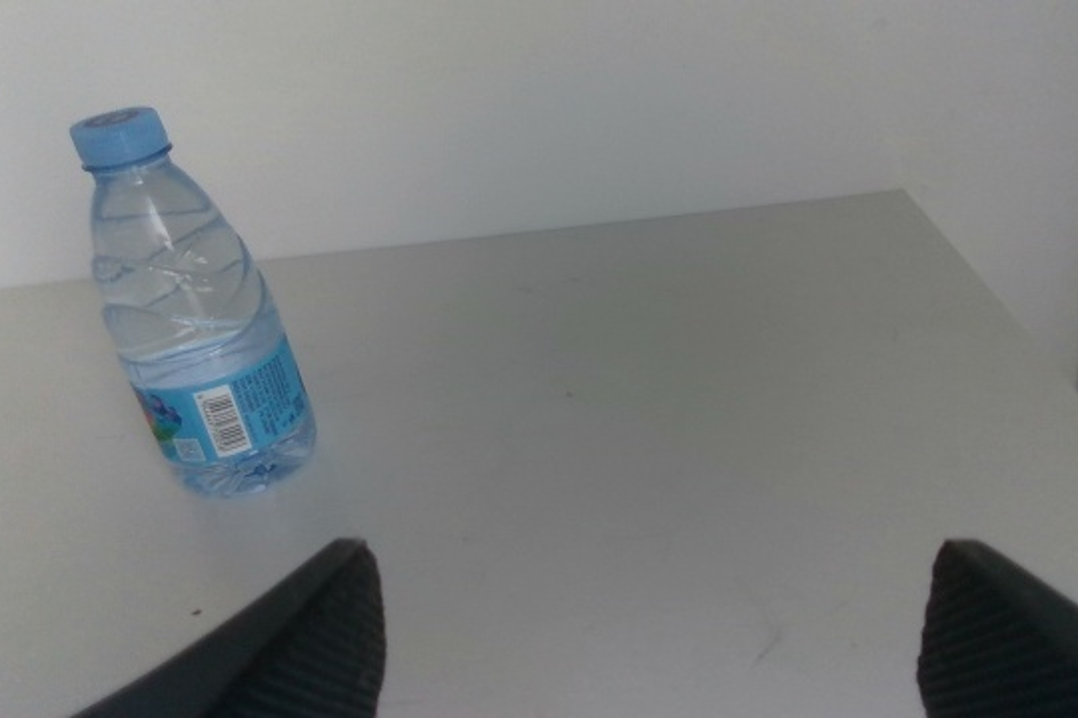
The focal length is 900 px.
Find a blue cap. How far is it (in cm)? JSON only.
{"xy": [118, 138], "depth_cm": 33.3}
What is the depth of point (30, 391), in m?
0.504
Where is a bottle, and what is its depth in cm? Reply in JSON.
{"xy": [190, 308], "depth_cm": 35.7}
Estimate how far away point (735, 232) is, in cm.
59.3
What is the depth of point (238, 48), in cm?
55.7
